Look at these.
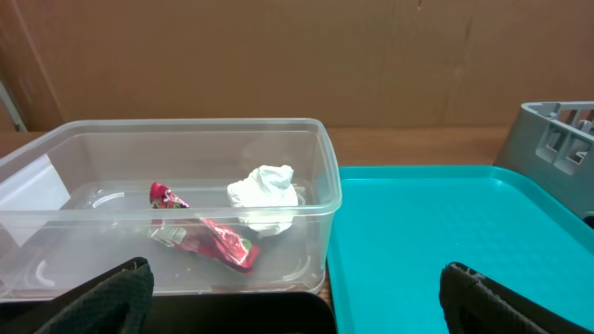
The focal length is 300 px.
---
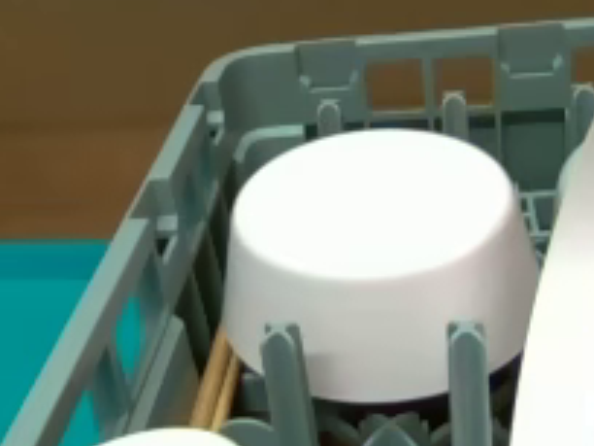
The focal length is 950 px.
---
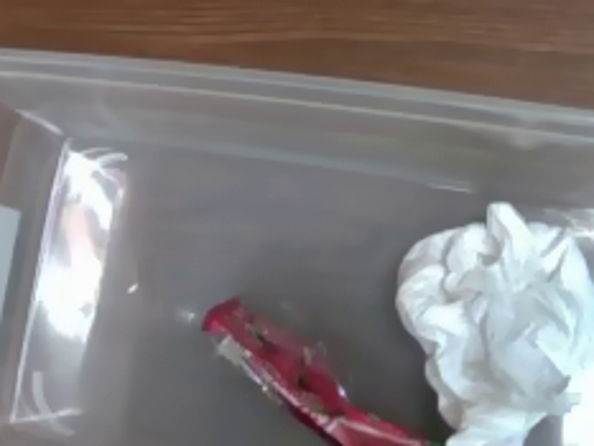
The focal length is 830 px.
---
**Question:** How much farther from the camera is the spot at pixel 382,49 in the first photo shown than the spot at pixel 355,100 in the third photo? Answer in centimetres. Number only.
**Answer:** 24.9

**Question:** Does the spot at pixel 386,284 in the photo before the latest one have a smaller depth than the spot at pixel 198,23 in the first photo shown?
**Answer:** yep

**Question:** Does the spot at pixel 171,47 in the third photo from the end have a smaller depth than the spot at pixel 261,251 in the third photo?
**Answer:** nope

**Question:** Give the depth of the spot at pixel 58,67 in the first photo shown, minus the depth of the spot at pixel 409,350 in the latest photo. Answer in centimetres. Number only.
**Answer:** 19.5

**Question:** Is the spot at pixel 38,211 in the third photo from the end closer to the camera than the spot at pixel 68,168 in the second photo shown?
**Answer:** yep

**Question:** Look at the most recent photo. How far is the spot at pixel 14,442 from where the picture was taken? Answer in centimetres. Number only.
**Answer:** 41.2

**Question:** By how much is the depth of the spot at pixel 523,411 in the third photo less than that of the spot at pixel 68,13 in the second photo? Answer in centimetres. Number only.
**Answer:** 31.3

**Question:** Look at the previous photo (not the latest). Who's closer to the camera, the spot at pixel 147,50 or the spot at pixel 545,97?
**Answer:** spot at pixel 545,97

